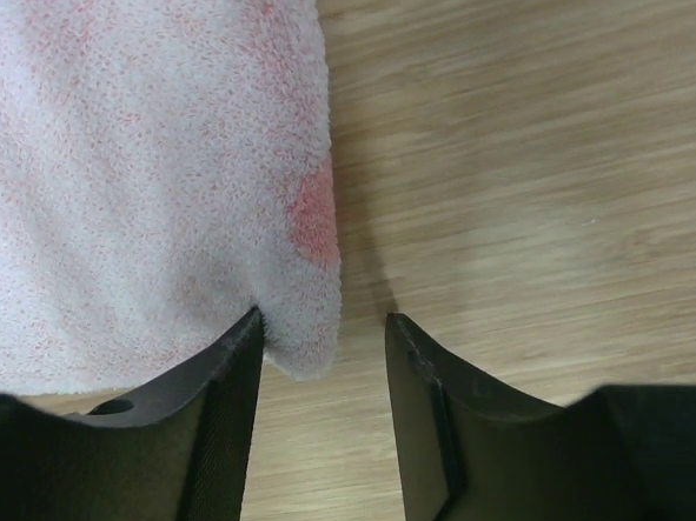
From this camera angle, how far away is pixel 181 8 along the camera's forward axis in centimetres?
11.1

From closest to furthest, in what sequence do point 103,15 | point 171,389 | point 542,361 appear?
1. point 171,389
2. point 103,15
3. point 542,361

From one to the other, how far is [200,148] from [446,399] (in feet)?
0.294

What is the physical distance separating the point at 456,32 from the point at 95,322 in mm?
138

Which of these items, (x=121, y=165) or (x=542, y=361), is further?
(x=542, y=361)

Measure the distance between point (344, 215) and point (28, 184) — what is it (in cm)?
9.1

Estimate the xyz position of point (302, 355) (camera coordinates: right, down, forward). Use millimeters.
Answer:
(-15, 30, 147)

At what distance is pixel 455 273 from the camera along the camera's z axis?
145mm

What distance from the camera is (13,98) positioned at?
0.393 feet

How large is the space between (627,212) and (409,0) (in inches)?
3.37

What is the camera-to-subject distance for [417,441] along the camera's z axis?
9.0 cm

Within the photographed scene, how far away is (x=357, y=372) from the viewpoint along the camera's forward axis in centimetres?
16.2

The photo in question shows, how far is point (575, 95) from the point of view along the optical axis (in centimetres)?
12.3

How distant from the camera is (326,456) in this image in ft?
0.587

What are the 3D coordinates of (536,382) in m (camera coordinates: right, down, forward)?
(0.065, 0.043, 0.161)

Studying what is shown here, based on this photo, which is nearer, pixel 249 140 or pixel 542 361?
pixel 249 140

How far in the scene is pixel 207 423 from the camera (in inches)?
2.81

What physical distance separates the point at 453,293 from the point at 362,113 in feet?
0.205

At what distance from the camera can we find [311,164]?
0.412 feet

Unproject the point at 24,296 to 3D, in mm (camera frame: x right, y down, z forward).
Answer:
(-104, 12, 145)

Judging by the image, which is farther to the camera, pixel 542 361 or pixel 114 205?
pixel 542 361

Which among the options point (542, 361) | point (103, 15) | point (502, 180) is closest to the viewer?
point (103, 15)

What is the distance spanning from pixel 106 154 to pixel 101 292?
4.4cm
